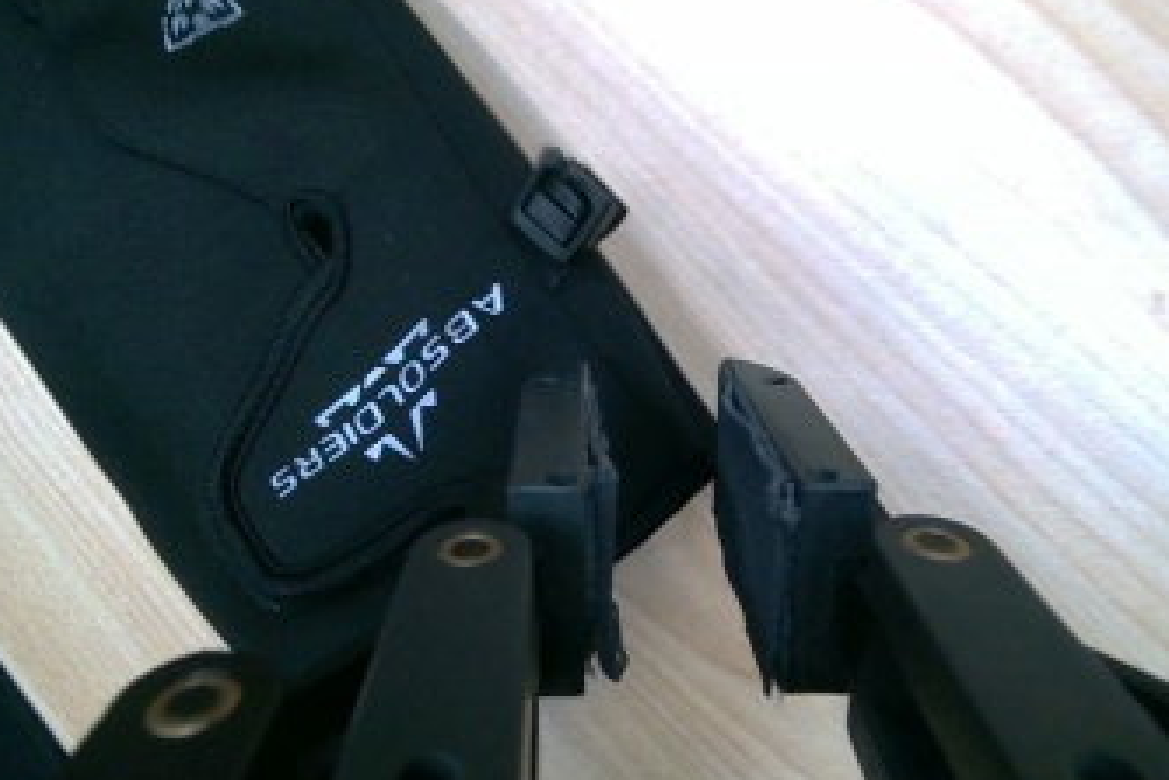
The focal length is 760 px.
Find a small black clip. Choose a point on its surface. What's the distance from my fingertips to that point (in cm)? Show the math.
Where the fingertips would meet: at (650, 414), depth: about 11.2 cm
Small black clip: at (568, 215), depth: about 13.3 cm
Ahead = object depth - fingertip depth = 13.3 - 11.2 = 2.1 cm
Right of the fingertips: about -1.3 cm
Down from the fingertips: about -3.4 cm
Distance = sqrt(ahead^2 + right^2 + down^2) = sqrt(2.1^2 + (-1.3)^2 + (-3.4)^2) = 4.2 cm
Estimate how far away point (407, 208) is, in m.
0.140
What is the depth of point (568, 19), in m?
0.161
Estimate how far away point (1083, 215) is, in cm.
14.8
